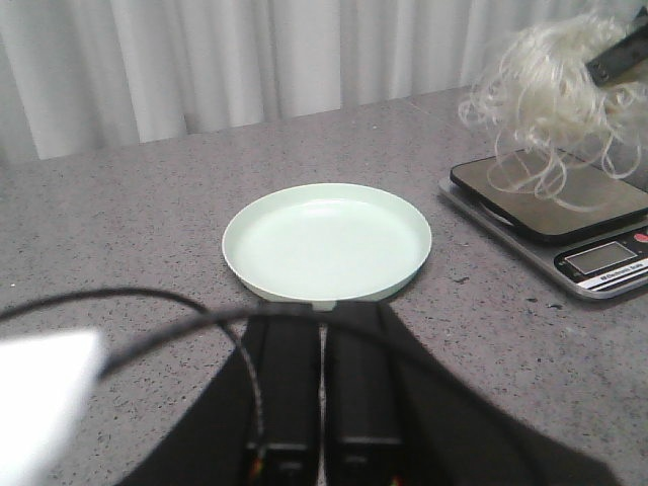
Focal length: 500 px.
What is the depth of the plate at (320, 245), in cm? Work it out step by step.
True size ~ 17.8 cm
Edge pixels: (227, 262), (429, 227)
Size in pixels = sqrt((429 - 227)**2 + (262 - 227)**2) = 205 px
Distance from the camera = focal length * true size / size in pixels = 500 * 17.8 / 205 = 43.4 cm
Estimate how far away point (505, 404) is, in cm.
30.7
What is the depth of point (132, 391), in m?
0.328
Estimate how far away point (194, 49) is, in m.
0.695
